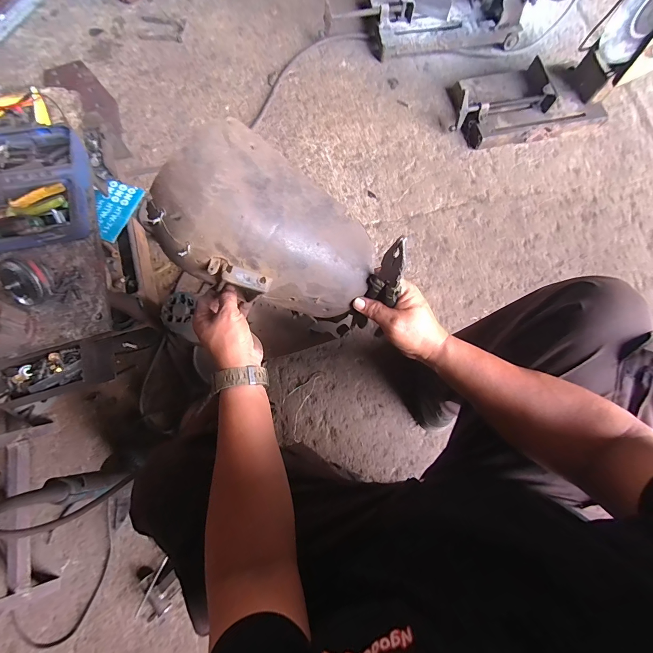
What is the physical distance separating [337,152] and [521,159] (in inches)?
24.14

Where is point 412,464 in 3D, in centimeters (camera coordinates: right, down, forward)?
(21.7, 35.1, 81.5)

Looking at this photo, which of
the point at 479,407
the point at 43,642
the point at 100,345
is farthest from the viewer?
the point at 43,642

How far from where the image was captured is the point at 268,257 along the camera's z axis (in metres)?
0.365

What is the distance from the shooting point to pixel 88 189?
65.3 cm

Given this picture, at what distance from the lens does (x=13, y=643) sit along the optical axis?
27.70 inches

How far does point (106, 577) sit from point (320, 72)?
1.648 m

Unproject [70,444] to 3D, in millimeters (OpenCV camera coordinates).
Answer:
(-655, 303, 823)

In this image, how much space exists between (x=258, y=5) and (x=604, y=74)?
125.7 centimetres

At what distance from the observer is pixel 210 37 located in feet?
4.019

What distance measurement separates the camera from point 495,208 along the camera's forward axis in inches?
40.22

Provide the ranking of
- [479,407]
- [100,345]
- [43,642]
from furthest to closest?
[43,642], [100,345], [479,407]

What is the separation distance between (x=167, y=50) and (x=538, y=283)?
1.531 m

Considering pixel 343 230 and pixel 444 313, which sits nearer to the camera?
pixel 343 230

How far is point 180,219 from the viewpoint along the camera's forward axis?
337 millimetres

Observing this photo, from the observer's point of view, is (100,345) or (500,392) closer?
(500,392)

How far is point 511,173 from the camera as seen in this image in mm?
1053

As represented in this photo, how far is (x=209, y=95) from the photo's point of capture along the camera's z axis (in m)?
1.147

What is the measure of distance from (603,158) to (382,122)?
73.5 cm

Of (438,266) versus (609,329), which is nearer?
(609,329)

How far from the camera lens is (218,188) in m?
0.332

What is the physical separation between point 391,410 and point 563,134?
1071 mm

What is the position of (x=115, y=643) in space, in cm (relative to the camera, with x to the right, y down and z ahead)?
(-46.6, 70.0, 71.0)
